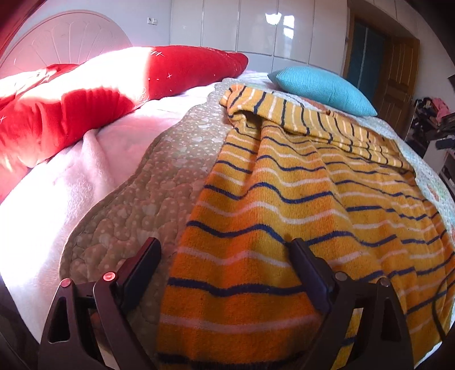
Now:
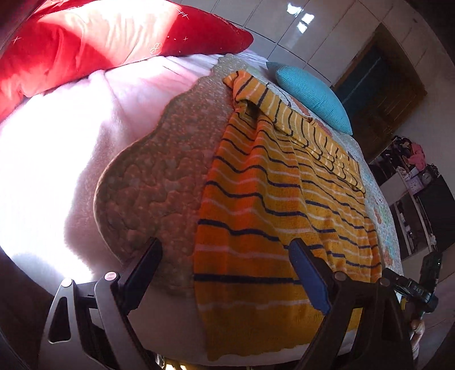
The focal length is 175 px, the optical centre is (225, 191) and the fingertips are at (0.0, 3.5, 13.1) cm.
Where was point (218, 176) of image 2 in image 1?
[203, 212]
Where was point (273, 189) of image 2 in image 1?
[294, 208]
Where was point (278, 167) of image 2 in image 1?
[296, 176]
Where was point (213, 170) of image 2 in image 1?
[197, 206]
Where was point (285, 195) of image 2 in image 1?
[313, 212]
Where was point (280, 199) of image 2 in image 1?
[306, 220]
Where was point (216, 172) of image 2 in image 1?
[200, 206]
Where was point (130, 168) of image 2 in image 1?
[101, 223]
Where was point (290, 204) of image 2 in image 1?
[321, 223]
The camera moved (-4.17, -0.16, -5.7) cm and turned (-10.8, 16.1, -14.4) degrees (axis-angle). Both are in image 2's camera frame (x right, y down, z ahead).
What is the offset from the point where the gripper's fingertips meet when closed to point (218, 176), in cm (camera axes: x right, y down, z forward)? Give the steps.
Match in image 1: (203, 212)
Lens distortion: small
Corrected for the turn = (203, 212) rotated by (10.8, -16.1, 14.4) degrees = (149, 166)
Disparity in x = 149 − 218 = -69 px
Pixels from centre = 149 − 225 = -76 px
Depth = (focal length × move right − pixels from centre × move ahead) ÷ disparity = (175 × (-4.17) − (-76) × (-5.7)) ÷ (-69) = (-729.75 − 433.2) ÷ (-69) = -1162.95 ÷ (-69) = 16.9 cm
Right of the camera = (x − centre x) × depth ÷ focal length = (218 − 225) × 16.9 ÷ 175 = -0.7 cm
Down from the camera = (y − centre y) × depth ÷ focal length = (176 − 191) × 16.9 ÷ 175 = -1.4 cm
From the fingertips = (right, down, depth) − fingertips = (-0.7, -1.4, 16.9) − (0.0, 3.5, 13.1) = (-0.7, -4.9, 3.8) cm
Between the fingers? no
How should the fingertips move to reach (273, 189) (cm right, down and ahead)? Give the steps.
Match in image 1: (294, 208)
Lens distortion: small
Corrected for the turn = (294, 208) rotated by (10.8, -16.1, 14.4) degrees = (240, 185)
Disparity in x = 240 − 273 = -33 px
Pixels from centre = 240 − 225 = 15 px
Depth = (focal length × move right − pixels from centre × move ahead) ÷ disparity = (175 × (-4.17) − 15 × (-5.7)) ÷ (-33) = (-729.75 − (-85.5)) ÷ (-33) = -644.25 ÷ (-33) = 19.5 cm
Right of the camera ≈ 5.5 cm
Down from the camera ≈ -0.2 cm
From the fingertips = (right, down, depth) − fingertips = (5.5, -0.2, 19.5) − (0.0, 3.5, 13.1) = (5.5, -3.7, 6.4) cm
Between the fingers? no
